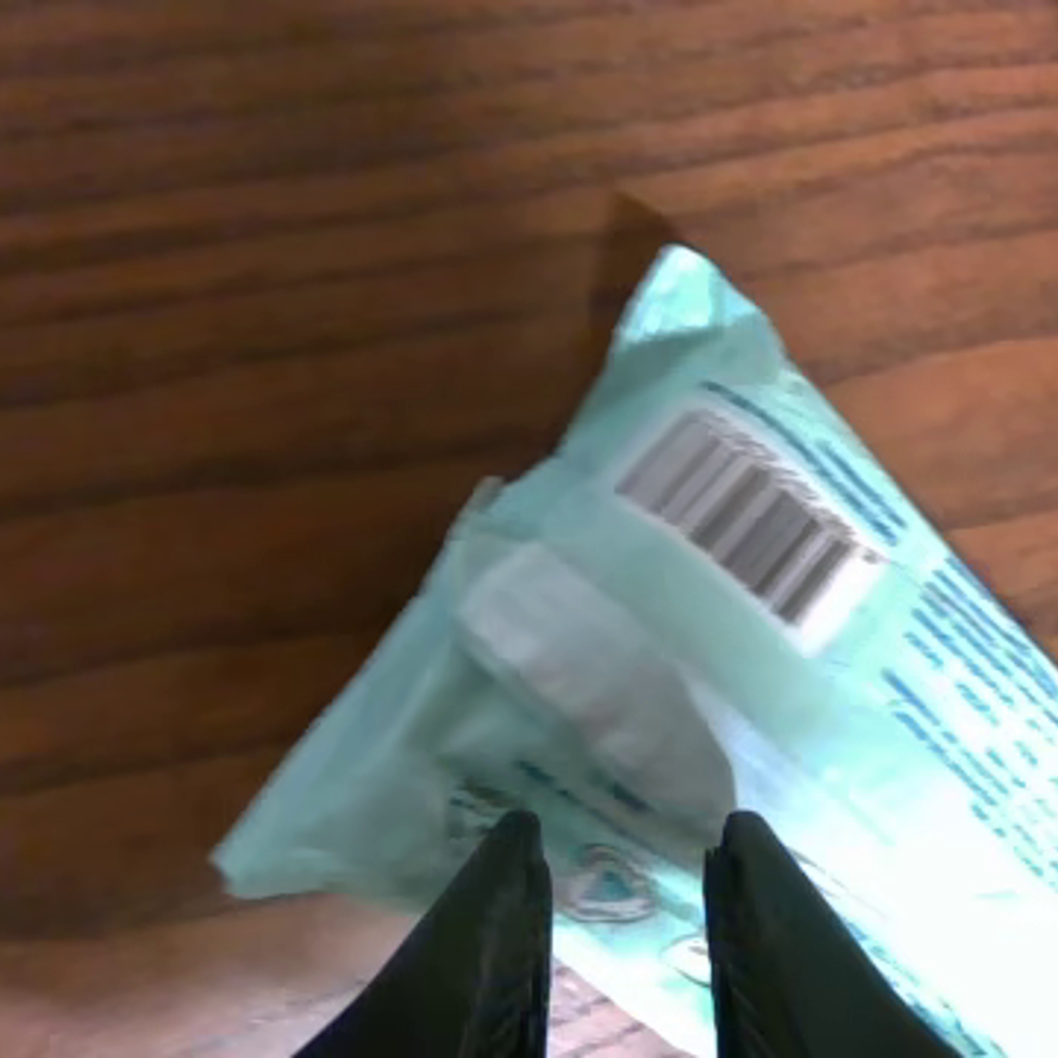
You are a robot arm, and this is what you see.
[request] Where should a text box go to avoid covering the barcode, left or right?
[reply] left
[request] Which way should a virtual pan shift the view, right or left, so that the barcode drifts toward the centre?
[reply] right
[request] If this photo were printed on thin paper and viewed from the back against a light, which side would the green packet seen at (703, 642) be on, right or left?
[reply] left
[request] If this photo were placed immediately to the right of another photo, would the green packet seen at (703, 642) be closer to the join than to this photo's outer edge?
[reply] no
